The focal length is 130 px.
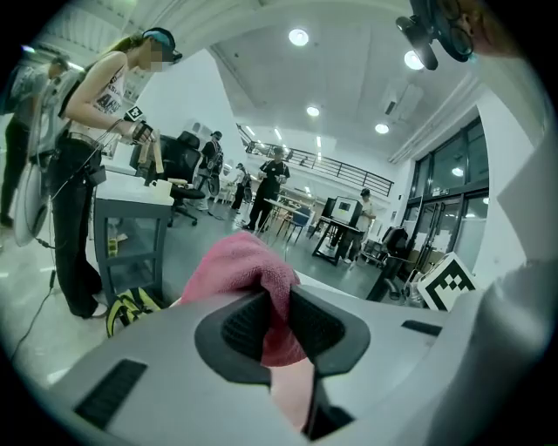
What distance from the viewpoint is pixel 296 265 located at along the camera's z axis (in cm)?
176.7

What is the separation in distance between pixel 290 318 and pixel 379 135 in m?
7.454

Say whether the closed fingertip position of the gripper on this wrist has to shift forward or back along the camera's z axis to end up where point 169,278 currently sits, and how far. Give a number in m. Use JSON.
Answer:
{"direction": "forward", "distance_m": 0.618}

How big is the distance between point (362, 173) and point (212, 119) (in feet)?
21.352

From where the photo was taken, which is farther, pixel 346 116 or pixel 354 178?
pixel 354 178

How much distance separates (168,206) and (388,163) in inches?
320.96

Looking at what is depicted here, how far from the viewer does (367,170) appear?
5.557m

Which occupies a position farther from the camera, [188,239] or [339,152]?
[339,152]

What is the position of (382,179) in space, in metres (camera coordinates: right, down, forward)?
(5.146, -2.104, 5.378)

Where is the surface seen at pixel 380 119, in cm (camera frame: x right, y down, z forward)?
(420.8, -418.7, 379.7)

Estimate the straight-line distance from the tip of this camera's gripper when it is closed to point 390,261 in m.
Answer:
0.344

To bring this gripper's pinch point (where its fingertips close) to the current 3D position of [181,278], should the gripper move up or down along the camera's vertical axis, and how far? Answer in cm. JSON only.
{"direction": "down", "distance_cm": 35.5}

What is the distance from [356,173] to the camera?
5.710 m

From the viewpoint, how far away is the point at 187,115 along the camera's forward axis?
204.6 centimetres

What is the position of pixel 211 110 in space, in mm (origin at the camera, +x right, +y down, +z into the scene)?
(-1694, -2851, 2573)

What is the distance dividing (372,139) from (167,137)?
737.4cm

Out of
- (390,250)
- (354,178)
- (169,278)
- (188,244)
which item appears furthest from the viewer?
(354,178)

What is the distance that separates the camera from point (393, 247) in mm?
3291

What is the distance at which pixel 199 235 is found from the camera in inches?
57.68

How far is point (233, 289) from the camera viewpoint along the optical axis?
0.282 ft

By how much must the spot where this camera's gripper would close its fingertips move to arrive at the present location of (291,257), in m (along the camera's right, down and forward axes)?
(0.202, 0.496, 1.864)

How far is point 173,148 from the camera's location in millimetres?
1354

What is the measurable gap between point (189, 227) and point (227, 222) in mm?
929

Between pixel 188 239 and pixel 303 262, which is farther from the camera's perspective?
pixel 303 262

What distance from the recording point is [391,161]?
16.543 ft

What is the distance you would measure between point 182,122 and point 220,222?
91.01 inches

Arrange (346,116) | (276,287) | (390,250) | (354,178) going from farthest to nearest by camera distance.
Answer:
(354,178)
(346,116)
(390,250)
(276,287)
